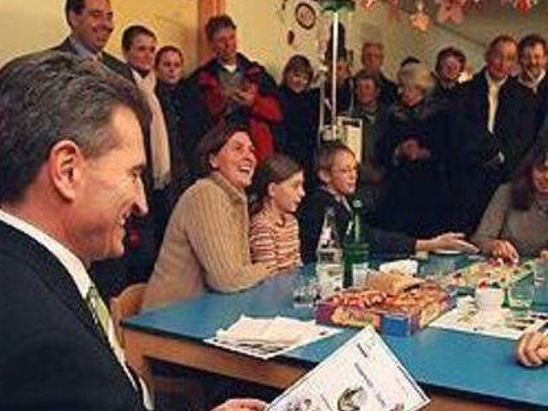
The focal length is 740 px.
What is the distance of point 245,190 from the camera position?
8.88 ft

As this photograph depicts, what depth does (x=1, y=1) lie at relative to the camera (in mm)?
3290

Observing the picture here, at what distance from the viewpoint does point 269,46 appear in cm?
536

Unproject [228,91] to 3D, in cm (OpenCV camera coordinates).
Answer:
(-24, -61, 404)

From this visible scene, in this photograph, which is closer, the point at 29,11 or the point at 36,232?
the point at 36,232

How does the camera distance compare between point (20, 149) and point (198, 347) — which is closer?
point (20, 149)

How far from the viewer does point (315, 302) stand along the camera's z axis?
2.11 metres

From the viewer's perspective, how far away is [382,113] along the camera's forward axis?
167 inches

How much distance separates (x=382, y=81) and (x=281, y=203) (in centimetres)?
222

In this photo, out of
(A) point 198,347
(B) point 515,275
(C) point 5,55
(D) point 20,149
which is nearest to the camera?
(D) point 20,149

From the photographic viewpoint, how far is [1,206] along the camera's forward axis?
928 mm

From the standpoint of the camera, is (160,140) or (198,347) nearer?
(198,347)

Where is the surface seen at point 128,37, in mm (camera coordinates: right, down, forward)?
(-690, -797, 3585)

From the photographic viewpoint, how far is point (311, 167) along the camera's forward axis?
4.36m

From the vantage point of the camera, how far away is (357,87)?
14.5 feet

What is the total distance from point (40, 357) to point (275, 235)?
2.00 meters

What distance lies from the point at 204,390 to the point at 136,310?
35 centimetres

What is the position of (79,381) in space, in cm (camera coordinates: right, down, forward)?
(-21, 19, 80)

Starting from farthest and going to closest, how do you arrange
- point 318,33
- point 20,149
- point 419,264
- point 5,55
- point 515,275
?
point 318,33, point 5,55, point 419,264, point 515,275, point 20,149

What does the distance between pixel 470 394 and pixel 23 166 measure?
0.96 meters

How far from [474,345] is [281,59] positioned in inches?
160

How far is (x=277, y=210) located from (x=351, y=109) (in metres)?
1.78

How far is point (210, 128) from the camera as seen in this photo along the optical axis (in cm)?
395
